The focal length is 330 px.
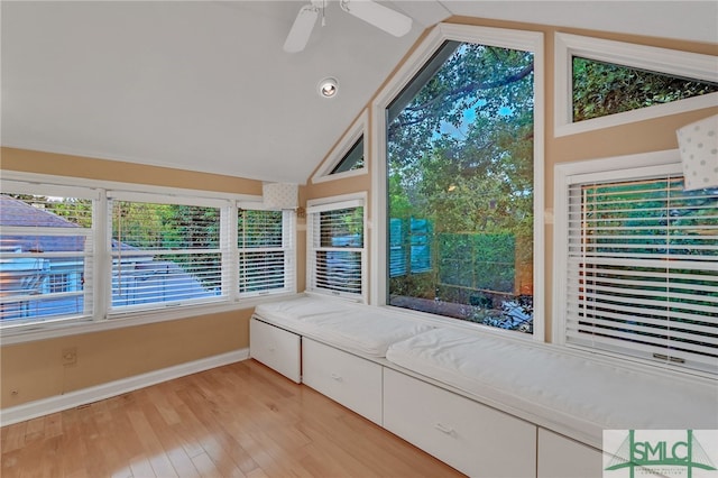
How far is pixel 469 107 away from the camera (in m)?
2.78

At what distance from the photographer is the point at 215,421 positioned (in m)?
2.44

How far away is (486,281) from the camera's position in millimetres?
2637

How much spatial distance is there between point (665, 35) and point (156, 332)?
4260 mm

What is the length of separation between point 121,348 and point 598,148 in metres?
3.97

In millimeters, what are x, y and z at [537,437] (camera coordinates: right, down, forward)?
(867, 959, 1600)

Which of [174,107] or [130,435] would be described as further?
[174,107]

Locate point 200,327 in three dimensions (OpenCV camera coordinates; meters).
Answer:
(-1.62, 0.90, 3.38)

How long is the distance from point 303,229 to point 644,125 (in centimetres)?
331

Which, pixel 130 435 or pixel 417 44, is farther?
pixel 417 44

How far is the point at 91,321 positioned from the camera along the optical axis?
2.79m

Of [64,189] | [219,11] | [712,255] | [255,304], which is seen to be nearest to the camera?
[712,255]

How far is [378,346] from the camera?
2.35m

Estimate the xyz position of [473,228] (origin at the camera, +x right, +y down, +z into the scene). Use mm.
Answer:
(946, -88, 2717)

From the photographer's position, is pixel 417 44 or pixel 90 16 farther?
pixel 417 44

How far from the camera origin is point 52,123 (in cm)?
245

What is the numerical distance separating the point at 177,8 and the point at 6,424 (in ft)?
10.4

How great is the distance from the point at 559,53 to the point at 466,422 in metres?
2.39

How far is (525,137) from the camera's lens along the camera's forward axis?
2432 mm

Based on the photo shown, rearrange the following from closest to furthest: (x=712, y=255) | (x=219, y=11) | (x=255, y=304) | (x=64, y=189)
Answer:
(x=712, y=255), (x=219, y=11), (x=64, y=189), (x=255, y=304)

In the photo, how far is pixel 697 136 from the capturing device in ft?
5.06

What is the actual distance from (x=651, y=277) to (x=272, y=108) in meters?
3.05

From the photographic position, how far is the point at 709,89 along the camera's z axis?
1719mm
